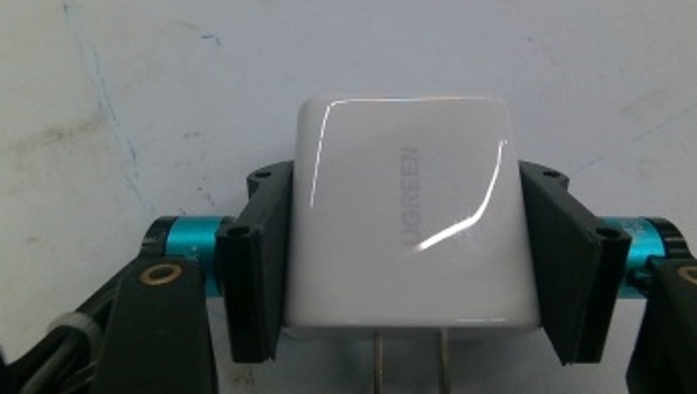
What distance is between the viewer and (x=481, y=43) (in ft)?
0.436

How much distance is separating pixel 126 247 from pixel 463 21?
0.386 feet

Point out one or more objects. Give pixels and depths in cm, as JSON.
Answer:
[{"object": "white plug-in charger", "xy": [401, 215], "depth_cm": 7.6}]

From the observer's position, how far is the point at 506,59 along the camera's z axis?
0.130 m

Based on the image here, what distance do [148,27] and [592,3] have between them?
0.471 ft

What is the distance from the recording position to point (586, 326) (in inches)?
2.56

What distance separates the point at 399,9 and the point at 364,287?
0.102 m

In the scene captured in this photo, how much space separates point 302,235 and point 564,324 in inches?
1.78

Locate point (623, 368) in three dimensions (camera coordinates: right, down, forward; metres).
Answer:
(0.062, 0.038, 0.096)

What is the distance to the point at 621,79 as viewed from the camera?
125 millimetres

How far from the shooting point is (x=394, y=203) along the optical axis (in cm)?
7.6

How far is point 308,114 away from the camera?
0.088 metres

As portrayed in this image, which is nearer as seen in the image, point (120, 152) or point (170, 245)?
point (170, 245)

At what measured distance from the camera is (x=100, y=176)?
0.399 feet

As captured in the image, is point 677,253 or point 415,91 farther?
point 415,91

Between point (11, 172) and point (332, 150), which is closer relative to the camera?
point (332, 150)

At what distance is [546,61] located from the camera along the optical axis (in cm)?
12.9

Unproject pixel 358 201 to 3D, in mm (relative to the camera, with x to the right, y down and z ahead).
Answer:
(2, 1, 77)
